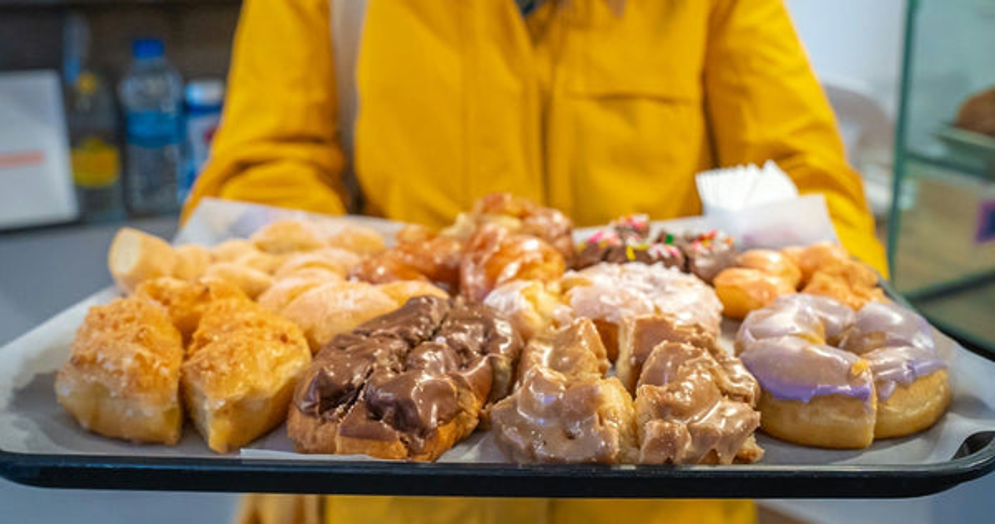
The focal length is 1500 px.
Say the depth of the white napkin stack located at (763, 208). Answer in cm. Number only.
79.6
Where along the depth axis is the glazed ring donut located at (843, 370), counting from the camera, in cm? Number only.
61.1
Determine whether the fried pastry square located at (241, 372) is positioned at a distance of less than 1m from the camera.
yes
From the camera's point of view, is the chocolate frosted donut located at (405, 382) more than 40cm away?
yes
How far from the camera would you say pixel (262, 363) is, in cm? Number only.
62.2
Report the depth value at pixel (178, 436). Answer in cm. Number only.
61.9
